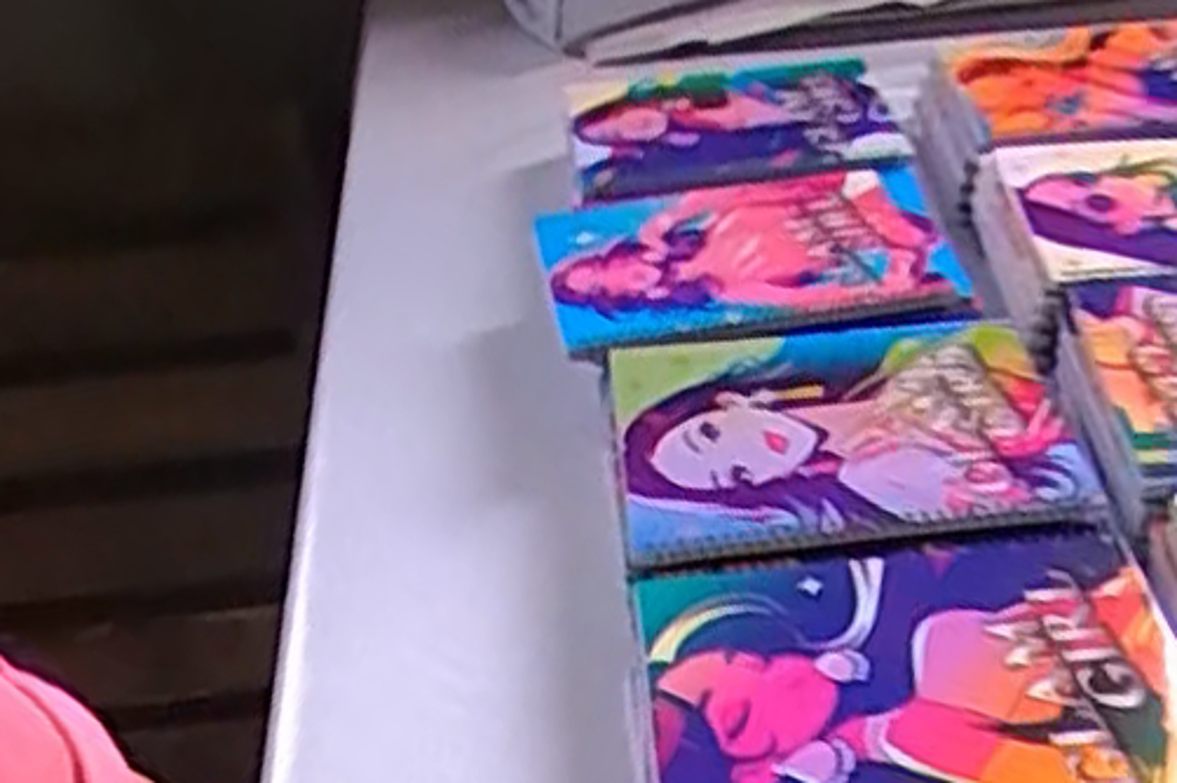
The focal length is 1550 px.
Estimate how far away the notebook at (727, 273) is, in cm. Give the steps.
Edge pixels: (547, 287), (942, 232)
True size ≈ 21.5 cm
Size in the image = √((942 − 547)² + (287 − 232)²) = 399 px
Depth = focal length × true size ÷ size in the image = 1550 × 21.5 ÷ 399 = 83.5 cm
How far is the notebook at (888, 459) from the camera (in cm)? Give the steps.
Edge pixels: (616, 462), (1060, 412)
True size ≈ 20.4 cm
Size in the image = √((1060 − 616)² + (462 − 412)²) = 447 px
Depth = focal length × true size ÷ size in the image = 1550 × 20.4 ÷ 447 = 70.7 cm
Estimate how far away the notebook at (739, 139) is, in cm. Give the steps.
Edge pixels: (569, 142), (907, 104)
True size ≈ 21.5 cm
Size in the image = √((907 − 569)² + (142 − 104)²) = 340 px
Depth = focal length × true size ÷ size in the image = 1550 × 21.5 ÷ 340 = 98.0 cm
